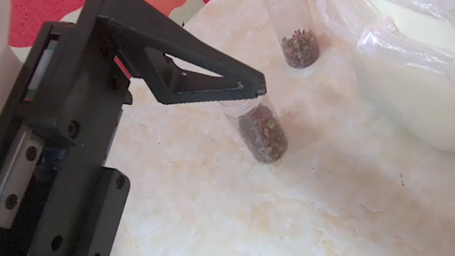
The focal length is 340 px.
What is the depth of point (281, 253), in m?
0.398
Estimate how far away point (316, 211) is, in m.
0.406
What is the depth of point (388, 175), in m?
0.396
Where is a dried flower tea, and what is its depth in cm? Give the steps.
Pixel: (301, 49)
Endpoints: (294, 32), (307, 66)
Size in pixels = sqrt((307 - 294)^2 + (66 - 32)^2) = 36 px
Actual size: about 5.0 cm
Depth = focal length * actual size / size in pixels = 340 * 5.0 / 36 = 47.2 cm
